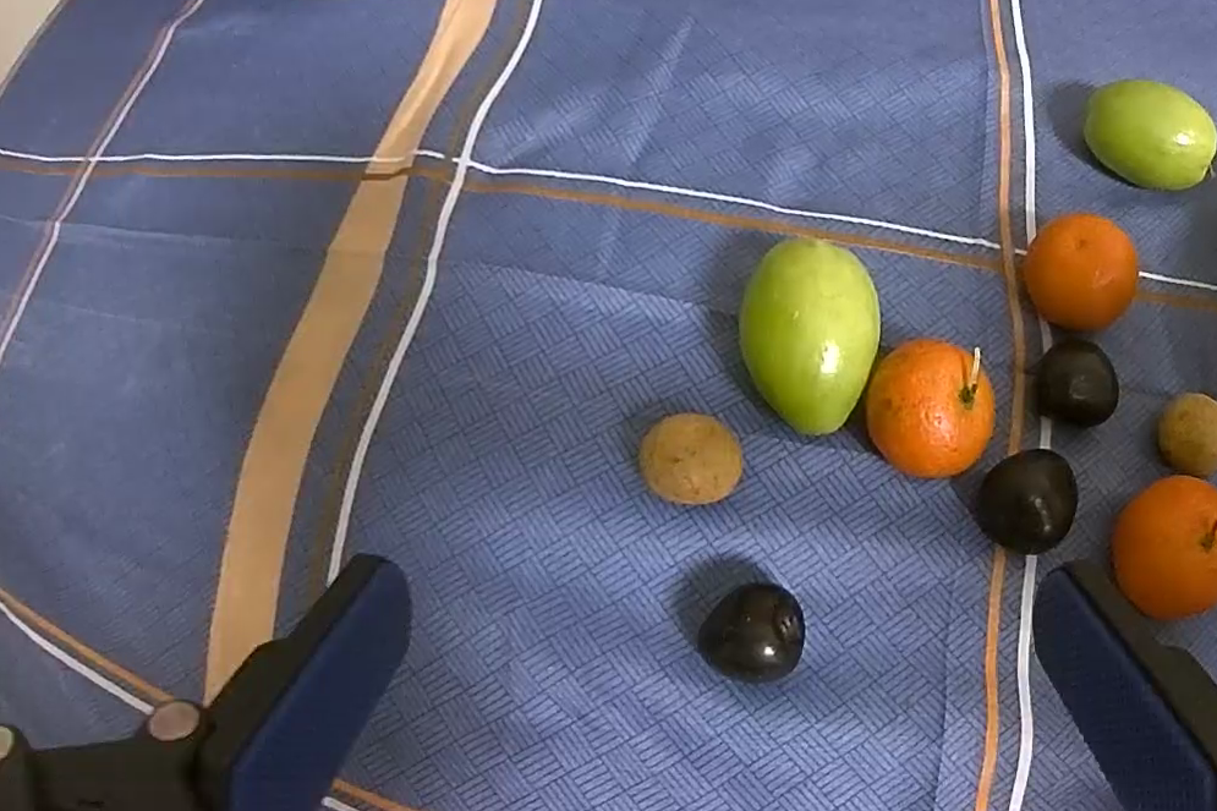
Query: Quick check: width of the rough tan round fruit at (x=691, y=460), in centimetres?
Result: 2.6
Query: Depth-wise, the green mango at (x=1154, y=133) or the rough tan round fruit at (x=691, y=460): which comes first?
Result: rough tan round fruit
